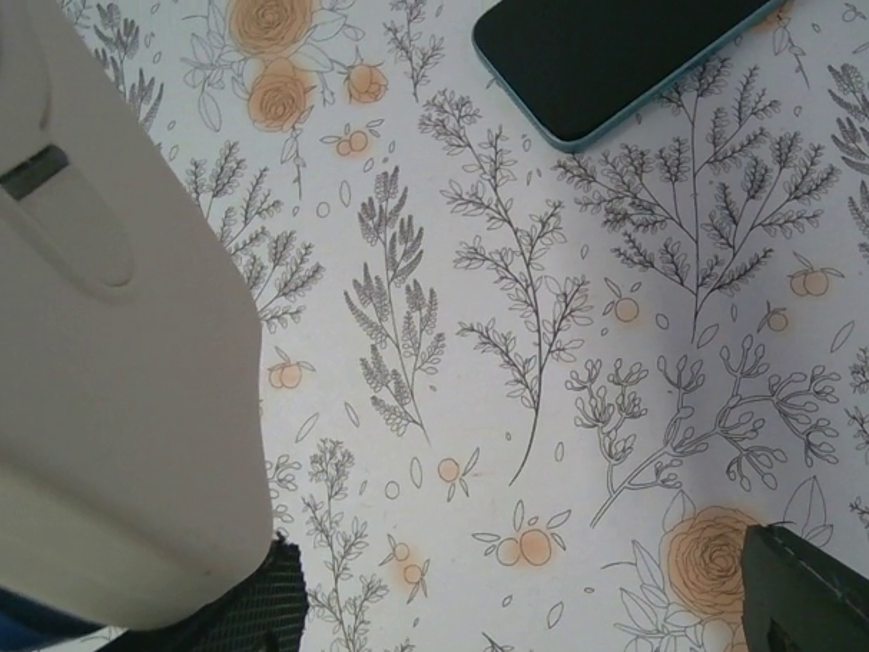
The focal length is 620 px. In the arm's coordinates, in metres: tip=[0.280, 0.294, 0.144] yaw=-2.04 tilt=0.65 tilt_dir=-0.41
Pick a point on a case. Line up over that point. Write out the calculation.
Case: at (65, 315)
Where the gripper would land: (551, 515)
Gap right in the picture: about -0.049 m
Gap up in the picture: about 0.032 m
Picture right, in the arm's axes = (cos(yaw), sin(yaw)) = (cos(-2.04), sin(-2.04)) = (-0.452, -0.892)
Picture up, in the arm's axes = (-sin(yaw), cos(yaw)) = (0.892, -0.452)
Move = gap right * picture right + gap up * picture up = -0.049 * (-0.452, -0.892) + 0.032 * (0.892, -0.452) = (0.051, 0.029) m
Target = tip + move = (0.280, 0.294) + (0.051, 0.029) = (0.331, 0.323) m
Length of the move = sqrt(0.051^2 + 0.029^2) = 0.059 m
Lined up before the move (within 0.02 m)? 0.059 >= 0.02, so no
